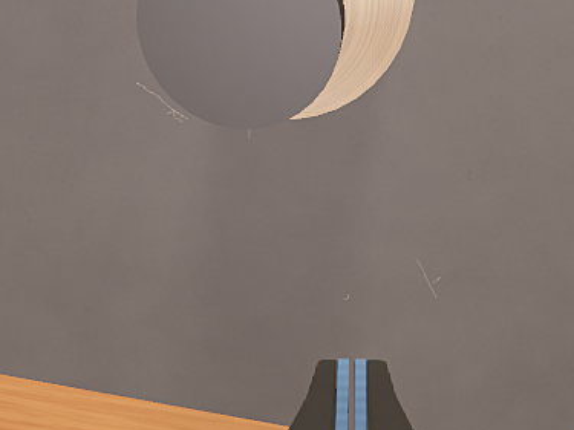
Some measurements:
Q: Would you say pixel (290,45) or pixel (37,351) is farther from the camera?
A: Pixel (37,351)
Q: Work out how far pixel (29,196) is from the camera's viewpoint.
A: 0.330 m
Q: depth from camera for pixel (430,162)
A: 0.307 m
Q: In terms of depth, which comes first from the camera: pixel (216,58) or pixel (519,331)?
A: Pixel (216,58)
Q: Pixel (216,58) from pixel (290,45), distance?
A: 0.011 m
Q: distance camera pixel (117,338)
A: 0.351 m
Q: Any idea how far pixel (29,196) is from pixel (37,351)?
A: 0.071 m
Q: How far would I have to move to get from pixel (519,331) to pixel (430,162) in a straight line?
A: 0.084 m
